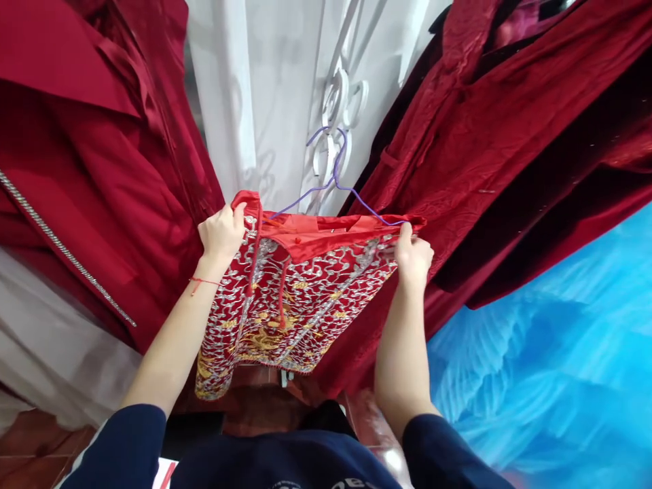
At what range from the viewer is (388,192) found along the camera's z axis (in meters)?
0.463

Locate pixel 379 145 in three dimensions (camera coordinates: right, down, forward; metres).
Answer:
(0.131, -0.337, 0.594)

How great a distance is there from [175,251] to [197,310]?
23.2cm

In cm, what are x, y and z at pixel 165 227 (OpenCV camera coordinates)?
(-31.2, -4.6, 36.5)

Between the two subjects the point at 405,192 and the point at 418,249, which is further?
the point at 405,192

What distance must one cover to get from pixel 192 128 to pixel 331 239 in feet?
1.360

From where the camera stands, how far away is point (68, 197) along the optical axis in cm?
26.3

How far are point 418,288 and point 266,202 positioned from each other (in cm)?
61.0

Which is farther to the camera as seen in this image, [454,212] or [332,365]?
[332,365]

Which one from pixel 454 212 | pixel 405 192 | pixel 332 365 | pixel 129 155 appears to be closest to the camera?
pixel 129 155

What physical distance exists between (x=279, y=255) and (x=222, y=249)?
0.111m

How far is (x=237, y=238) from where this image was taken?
313 millimetres

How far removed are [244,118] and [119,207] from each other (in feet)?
1.375

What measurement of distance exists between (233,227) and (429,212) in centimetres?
35.8

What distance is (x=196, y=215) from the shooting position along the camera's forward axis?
17.48 inches

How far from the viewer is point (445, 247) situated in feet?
1.505

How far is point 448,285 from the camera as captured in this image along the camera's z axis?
0.516 metres

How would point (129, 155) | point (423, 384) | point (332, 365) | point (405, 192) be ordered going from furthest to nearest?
point (332, 365) → point (405, 192) → point (423, 384) → point (129, 155)

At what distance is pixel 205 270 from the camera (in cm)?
29.0

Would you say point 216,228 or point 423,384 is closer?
point 216,228

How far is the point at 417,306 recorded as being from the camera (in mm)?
355

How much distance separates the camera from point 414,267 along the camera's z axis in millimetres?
367

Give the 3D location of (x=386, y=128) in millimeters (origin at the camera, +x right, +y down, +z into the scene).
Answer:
(142, -377, 569)
